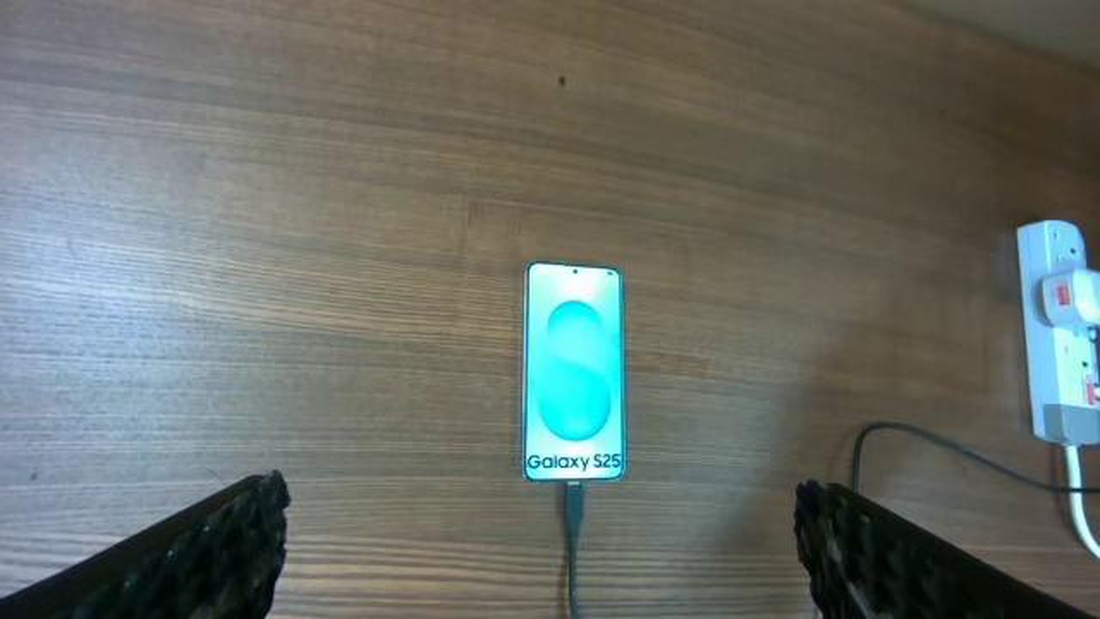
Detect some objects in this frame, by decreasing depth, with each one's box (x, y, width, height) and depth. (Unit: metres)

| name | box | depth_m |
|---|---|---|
| white power cord | [1064, 445, 36, 114] | 0.495 |
| white power strip | [1018, 222, 82, 223] | 0.493 |
| smartphone | [522, 263, 105, 218] | 0.378 |
| black charging cable | [564, 481, 20, 138] | 0.368 |

